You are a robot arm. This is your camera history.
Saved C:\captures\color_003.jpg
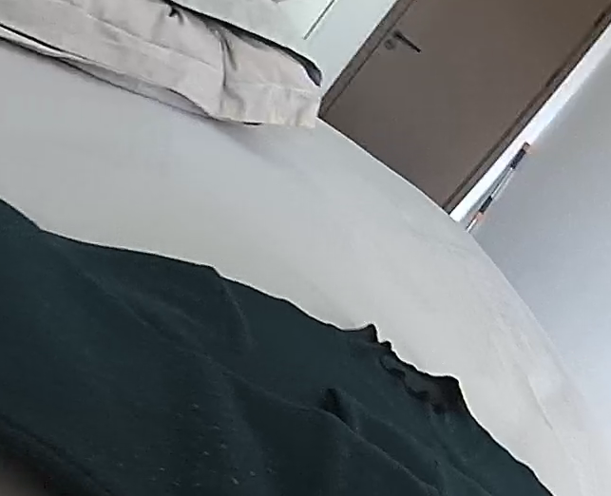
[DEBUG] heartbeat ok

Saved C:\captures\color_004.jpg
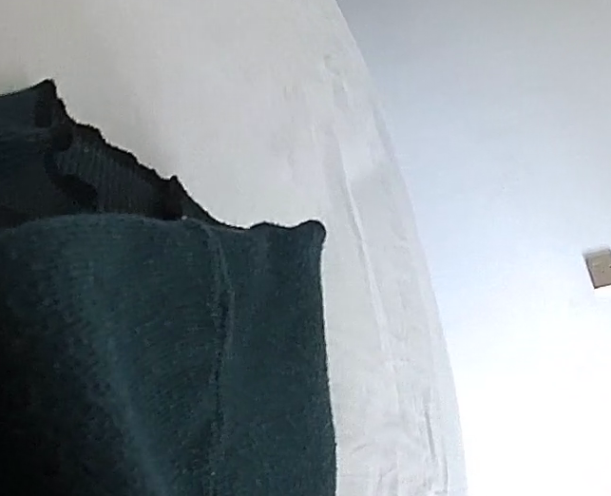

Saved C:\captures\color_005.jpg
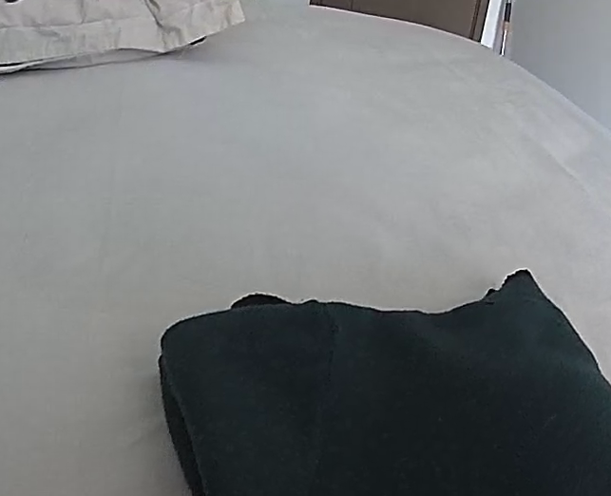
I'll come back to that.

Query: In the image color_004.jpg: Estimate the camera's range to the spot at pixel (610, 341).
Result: Approximately 136 centimetres.
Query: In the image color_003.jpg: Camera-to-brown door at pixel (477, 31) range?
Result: 276 centimetres.
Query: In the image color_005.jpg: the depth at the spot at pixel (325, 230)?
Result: It's roughly 46 centimetres from the lens.
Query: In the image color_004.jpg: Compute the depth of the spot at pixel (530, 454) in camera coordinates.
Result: Approximately 134 centimetres.
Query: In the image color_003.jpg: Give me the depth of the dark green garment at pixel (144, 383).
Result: That's 22 centimetres.
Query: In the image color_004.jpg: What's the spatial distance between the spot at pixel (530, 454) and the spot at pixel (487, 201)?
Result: Close to 71 centimetres.
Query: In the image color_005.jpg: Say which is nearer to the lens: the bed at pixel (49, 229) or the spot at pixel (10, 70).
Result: The closer one is the bed at pixel (49, 229).
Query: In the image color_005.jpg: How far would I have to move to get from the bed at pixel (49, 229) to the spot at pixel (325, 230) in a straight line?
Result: Close to 21 centimetres.
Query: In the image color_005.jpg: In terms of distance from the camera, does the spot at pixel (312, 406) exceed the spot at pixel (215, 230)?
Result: Nope.
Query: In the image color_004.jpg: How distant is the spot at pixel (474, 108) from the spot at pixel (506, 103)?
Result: Close to 11 centimetres.
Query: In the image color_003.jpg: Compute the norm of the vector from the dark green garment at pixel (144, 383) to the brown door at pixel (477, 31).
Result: roughly 297 centimetres
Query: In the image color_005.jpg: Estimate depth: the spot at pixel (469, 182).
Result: Roughly 62 centimetres from the viewpoint.
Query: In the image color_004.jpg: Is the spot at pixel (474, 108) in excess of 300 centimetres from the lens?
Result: Nope.
